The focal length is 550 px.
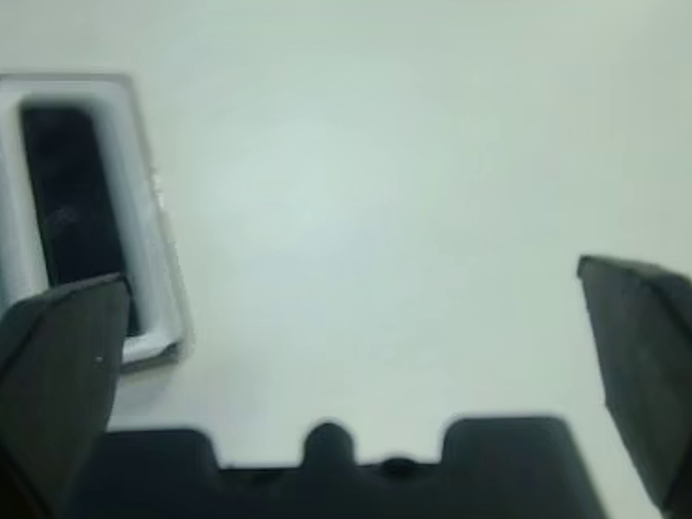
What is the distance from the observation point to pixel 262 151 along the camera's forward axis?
0.798 ft

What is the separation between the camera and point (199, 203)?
22.2 centimetres

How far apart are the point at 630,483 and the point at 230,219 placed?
226 mm

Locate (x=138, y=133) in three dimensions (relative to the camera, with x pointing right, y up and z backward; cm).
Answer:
(-7.4, 4.5, -19.9)

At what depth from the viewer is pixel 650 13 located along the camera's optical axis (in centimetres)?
42.4

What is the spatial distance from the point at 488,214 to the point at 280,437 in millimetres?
159

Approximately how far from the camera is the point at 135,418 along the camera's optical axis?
182mm

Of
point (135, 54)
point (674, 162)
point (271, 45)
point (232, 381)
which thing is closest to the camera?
point (232, 381)

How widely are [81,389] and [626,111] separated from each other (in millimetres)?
379

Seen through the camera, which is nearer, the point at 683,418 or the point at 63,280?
the point at 683,418

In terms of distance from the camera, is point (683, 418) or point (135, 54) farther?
point (135, 54)

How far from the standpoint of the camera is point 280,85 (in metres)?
0.260

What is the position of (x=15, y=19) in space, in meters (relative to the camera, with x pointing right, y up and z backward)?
(-0.129, 0.093, -0.219)

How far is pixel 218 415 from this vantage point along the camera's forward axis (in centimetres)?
19.4

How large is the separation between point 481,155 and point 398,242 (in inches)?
3.14

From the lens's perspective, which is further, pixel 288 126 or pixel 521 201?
pixel 521 201

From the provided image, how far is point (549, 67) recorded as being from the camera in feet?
1.146

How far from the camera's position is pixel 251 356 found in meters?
0.207

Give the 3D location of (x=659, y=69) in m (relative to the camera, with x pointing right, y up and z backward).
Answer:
(0.226, 0.136, -0.403)

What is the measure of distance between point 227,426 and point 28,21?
17.6 cm

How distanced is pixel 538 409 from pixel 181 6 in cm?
24.6

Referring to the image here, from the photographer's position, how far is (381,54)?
294 millimetres

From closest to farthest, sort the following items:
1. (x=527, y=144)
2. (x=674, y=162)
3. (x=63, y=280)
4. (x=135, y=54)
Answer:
1. (x=63, y=280)
2. (x=135, y=54)
3. (x=527, y=144)
4. (x=674, y=162)
